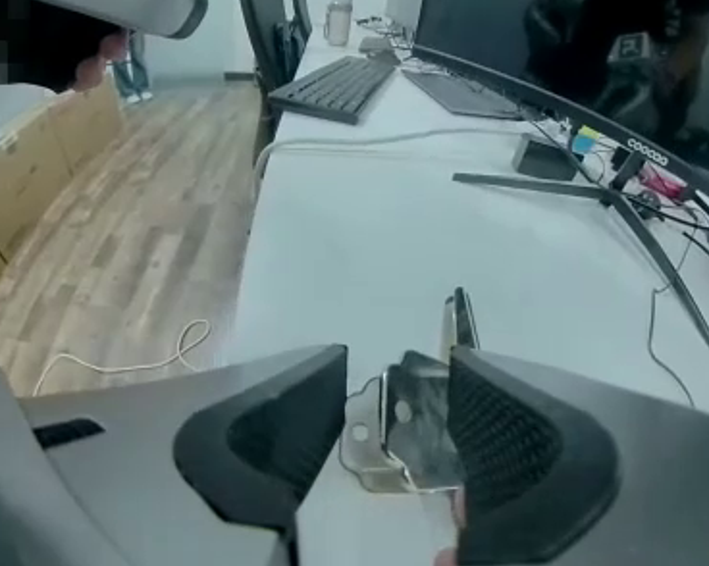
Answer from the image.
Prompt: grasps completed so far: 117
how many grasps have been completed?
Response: 117 grasps

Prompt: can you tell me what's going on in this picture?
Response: a gripper with black-padded jaws is at a shiny metal piece over a white desk, with a monitor and keyboard further back and a wood-look floor to the left.

Prompt: For the log: distance between the surface at <230, 180> and the white table @ <361, 239>, in inches?
Response: It's about 60 in.

Prompt: How much distance lies between the surface at <440, 112> and the surface at <598, 181>, point to point, in inches?
Response: Just about 12 in.

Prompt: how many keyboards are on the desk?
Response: just one

Prompt: How far apart, point to point, are the surface at <357, 31> and the surface at <630, 351>, in inches?
Response: Close to 73 in.

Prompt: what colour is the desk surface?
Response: white

Prompt: camera to the surface at <230, 180> distance pls
In inches, please.
Response: Maybe 59 in.

